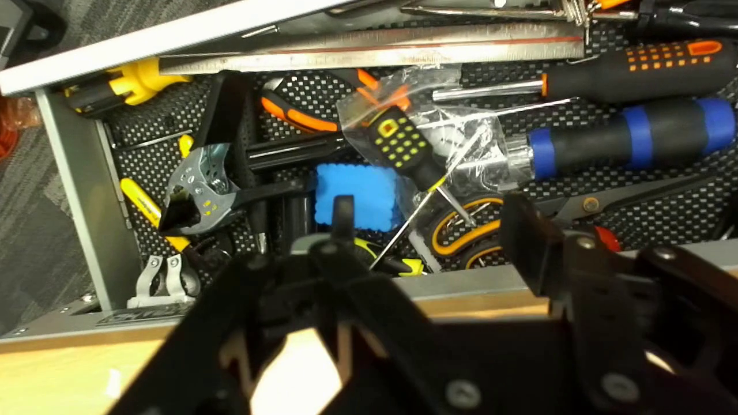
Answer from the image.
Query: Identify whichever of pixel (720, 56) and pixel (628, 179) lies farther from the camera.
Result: Pixel (628, 179) is deeper.
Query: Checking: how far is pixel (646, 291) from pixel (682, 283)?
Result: About 0.8 cm.
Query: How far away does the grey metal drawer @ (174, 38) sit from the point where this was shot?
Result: Roughly 33.2 cm from the viewpoint.
